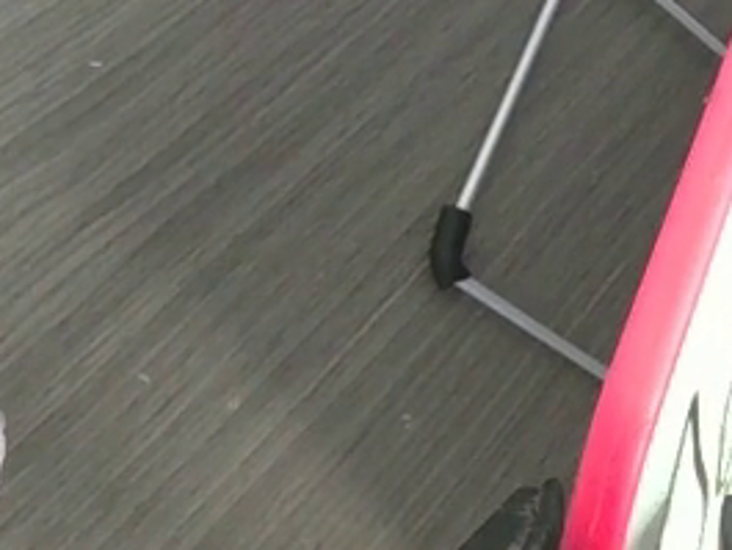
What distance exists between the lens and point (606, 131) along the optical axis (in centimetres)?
43.6

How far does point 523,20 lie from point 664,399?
33.0 cm

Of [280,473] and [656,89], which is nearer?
[280,473]

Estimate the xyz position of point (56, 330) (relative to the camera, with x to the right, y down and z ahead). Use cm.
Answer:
(-7.9, 1.5, 34.1)

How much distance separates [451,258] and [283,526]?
10.0 centimetres

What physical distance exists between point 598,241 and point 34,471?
0.657 feet

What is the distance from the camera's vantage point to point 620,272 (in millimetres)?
425

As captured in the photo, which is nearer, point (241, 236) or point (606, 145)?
point (241, 236)

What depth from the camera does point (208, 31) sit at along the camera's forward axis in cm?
38.0

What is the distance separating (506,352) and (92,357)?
0.424 ft

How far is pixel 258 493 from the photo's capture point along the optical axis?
352 millimetres

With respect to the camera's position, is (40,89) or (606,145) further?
(606,145)

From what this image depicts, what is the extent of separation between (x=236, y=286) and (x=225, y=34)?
77mm

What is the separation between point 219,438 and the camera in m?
0.352

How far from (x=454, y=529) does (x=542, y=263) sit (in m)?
0.098

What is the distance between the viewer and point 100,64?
1.194 ft

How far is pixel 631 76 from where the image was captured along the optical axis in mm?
447

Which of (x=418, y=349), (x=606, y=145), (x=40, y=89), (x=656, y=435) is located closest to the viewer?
(x=656, y=435)

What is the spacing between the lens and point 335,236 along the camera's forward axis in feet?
1.250

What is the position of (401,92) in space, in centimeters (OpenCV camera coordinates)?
(1.3, -5.9, 40.3)

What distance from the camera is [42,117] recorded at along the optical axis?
0.354m

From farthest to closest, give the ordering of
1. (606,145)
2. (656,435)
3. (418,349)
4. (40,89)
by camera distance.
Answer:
(606,145) → (418,349) → (40,89) → (656,435)

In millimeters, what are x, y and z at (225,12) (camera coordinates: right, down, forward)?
(-39, -78, 384)
